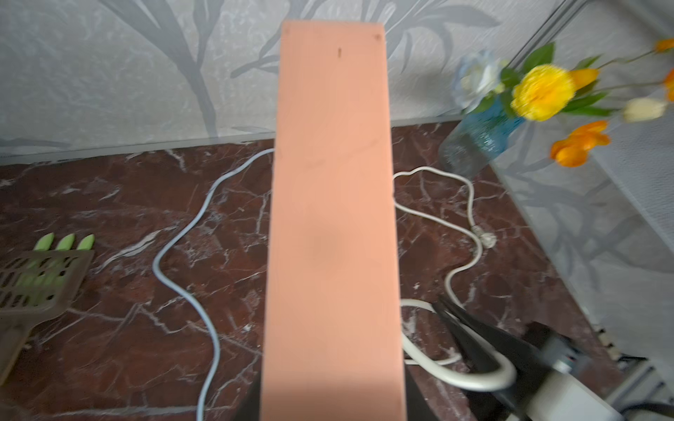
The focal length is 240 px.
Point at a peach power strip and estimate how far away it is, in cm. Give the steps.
Position in the image: (349, 174)
Edge pixels: (271, 221), (395, 221)
Apparent size = 395 - 271 = 124 px
Physical size ≈ 3.0 cm
Depth = focal length · physical size / apparent size = 240 · 3.0 / 124 = 5.8 cm
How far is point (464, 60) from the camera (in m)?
0.386
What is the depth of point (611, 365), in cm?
52.6
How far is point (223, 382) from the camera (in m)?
0.352
